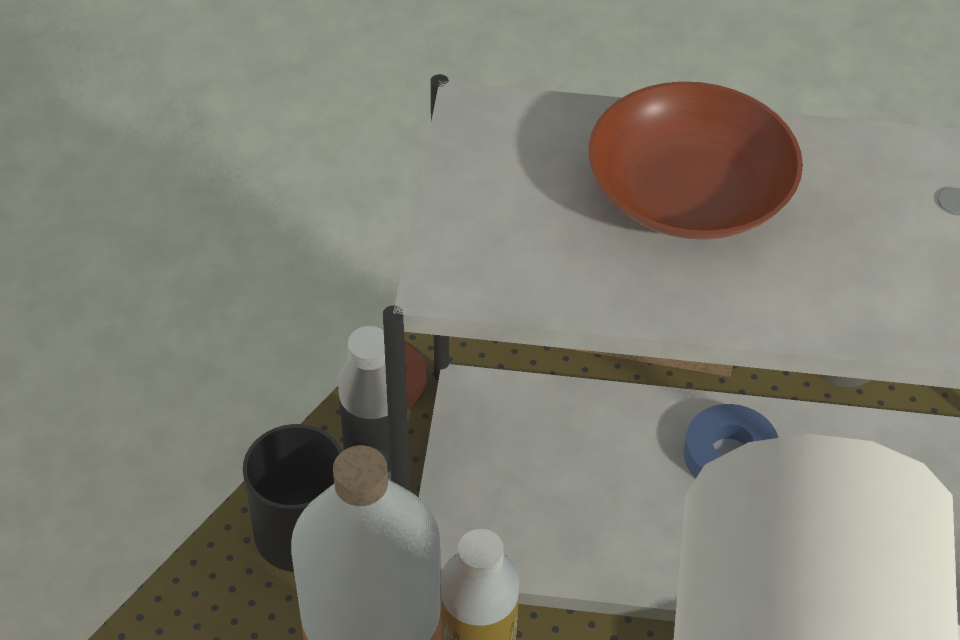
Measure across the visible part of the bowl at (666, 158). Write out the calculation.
Physical size ≈ 13.0 cm
Opposite edges: (589, 154), (802, 166)
Size in pixels = sqrt((802 - 589)^2 + (166 - 154)^2) = 213 px
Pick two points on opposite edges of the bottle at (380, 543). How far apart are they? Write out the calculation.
Physical size ≈ 8.6 cm
Opposite edges: (291, 543), (439, 543)
Size in pixels = 439 - 291 = 148 px
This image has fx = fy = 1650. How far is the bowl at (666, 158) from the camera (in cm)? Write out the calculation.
Depth = focal length * physical size / size in pixels = 1650 * 13.0 / 213 = 100.7 cm
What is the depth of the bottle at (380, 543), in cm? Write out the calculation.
Depth = focal length * physical size / size in pixels = 1650 * 8.6 / 148 = 95.9 cm
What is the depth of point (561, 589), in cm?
120.6
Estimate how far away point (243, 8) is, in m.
2.60
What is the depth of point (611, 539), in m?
1.23
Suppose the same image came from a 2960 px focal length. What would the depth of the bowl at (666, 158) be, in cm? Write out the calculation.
Depth = focal length * physical size / size in pixels = 2960 * 13.0 / 213 = 180.7 cm
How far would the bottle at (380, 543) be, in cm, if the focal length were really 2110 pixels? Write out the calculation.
Depth = focal length * physical size / size in pixels = 2110 * 8.6 / 148 = 122.6 cm
